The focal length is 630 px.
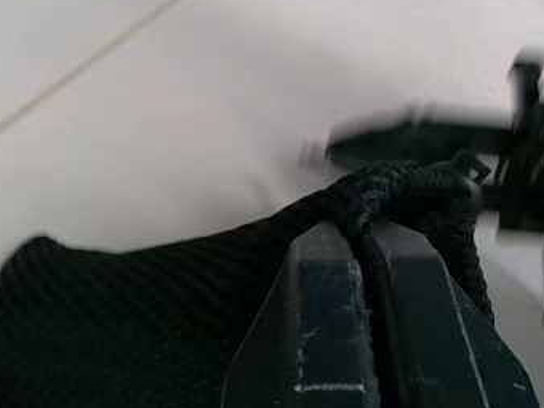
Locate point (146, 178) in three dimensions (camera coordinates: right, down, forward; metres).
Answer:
(-0.050, -0.010, 0.254)

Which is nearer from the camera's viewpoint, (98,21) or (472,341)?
(472,341)

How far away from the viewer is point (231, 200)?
25.9 cm

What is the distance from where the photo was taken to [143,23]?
1.015 ft

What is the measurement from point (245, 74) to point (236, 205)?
81mm

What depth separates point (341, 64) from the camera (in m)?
0.334

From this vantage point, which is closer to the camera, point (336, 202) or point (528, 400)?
point (528, 400)

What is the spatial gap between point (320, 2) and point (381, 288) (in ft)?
1.046

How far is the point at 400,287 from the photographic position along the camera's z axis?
2.79 inches

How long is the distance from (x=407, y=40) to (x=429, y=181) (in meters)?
0.282

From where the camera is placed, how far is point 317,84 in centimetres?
31.9

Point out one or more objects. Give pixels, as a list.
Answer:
- black fabric (87,388)

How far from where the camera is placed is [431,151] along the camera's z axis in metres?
0.242

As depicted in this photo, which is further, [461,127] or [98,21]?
[98,21]

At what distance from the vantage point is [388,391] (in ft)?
0.207

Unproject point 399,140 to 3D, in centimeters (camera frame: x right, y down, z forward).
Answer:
(5.1, -2.6, 25.1)

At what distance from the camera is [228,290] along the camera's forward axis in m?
0.120
